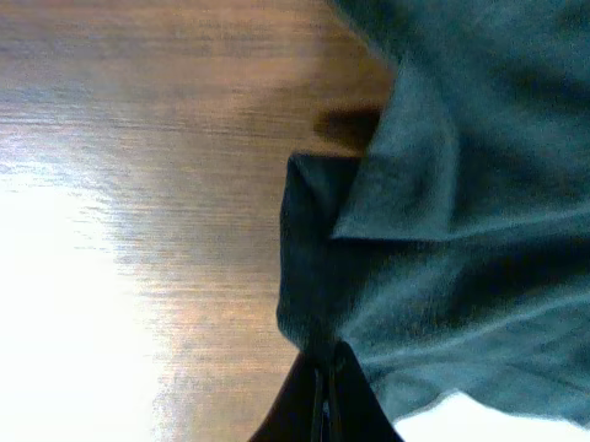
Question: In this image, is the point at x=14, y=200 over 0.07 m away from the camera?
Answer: yes

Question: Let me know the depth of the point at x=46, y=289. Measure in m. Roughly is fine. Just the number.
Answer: 0.13

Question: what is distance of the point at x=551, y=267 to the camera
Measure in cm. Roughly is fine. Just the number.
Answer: 13

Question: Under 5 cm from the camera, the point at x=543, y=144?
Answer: no

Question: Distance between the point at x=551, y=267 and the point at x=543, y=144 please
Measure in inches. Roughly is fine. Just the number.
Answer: 2

